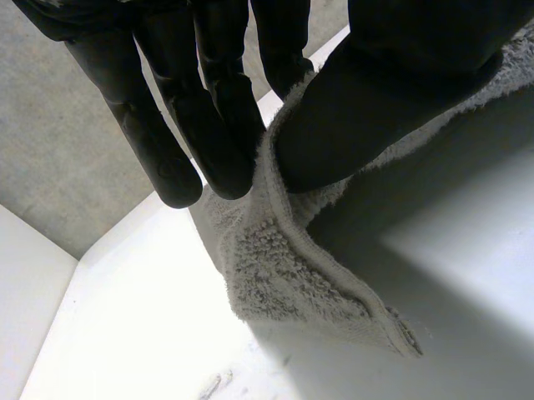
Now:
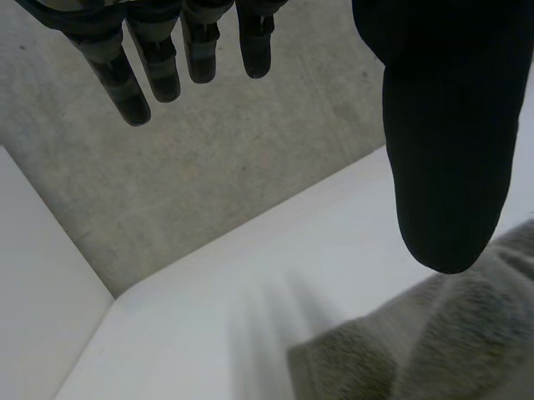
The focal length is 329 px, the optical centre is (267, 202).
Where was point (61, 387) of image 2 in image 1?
[46, 335]
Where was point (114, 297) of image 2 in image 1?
[77, 259]
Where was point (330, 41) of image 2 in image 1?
out of view
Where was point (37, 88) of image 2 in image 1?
out of view
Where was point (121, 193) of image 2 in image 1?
[53, 160]
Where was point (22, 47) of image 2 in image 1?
out of view
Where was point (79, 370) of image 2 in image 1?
[59, 319]
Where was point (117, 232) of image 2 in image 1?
[61, 199]
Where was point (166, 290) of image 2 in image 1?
[122, 238]
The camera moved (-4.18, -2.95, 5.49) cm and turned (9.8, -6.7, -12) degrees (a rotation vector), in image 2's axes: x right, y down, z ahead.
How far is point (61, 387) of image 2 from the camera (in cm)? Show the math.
In image 1: (46, 335)
Lens distortion: small
Corrected for the turn = (46, 335) rotated by (-9.8, 6.7, 12) degrees = (57, 346)
Disparity in y = 346 - 387 = -41 px
Pixels from centre = 346 - 202 = 144 px
Depth = (focal length × move down - pixels from centre × move ahead) / disparity = (329 × (-2.95) - 144 × 5.49) / (-41) = (-970.55 - 790.56) / (-41) = -1761.11 / (-41) = 43.0 cm
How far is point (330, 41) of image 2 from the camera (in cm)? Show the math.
In image 1: out of view, so can't triangulate
Depth by eye ≈ 63.8 cm
